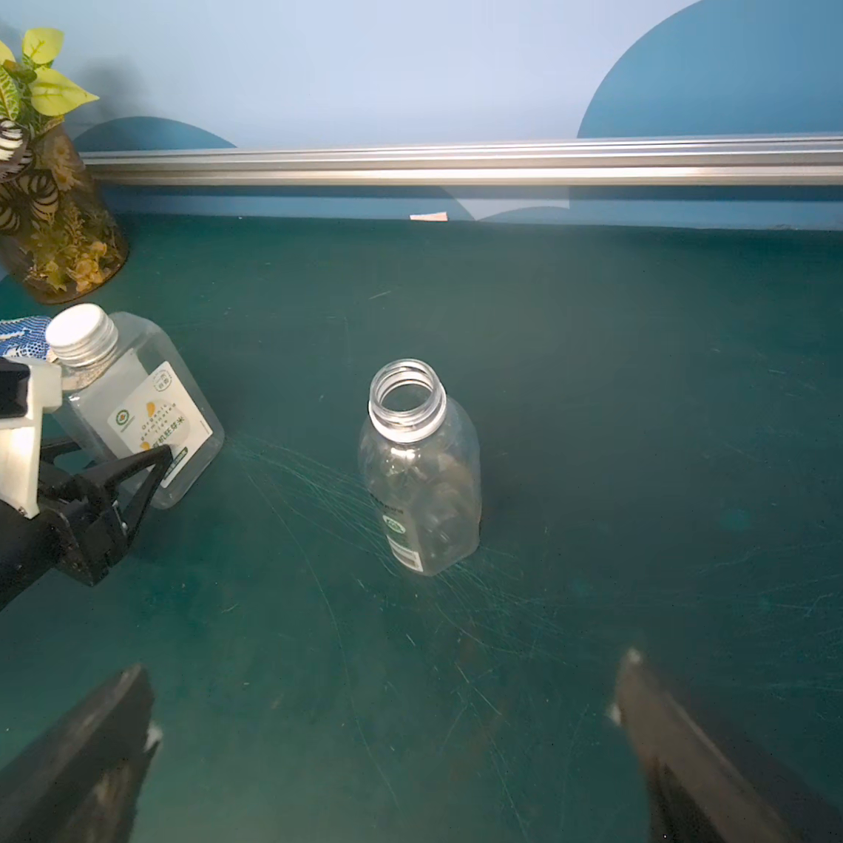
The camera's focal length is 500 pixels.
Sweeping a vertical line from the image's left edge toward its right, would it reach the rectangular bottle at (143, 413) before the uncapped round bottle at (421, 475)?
yes
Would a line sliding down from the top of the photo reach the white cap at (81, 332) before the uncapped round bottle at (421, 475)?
yes
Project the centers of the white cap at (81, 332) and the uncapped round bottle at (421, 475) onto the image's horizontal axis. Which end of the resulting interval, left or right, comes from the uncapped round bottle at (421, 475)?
right
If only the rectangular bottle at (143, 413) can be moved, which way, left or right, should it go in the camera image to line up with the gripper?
right
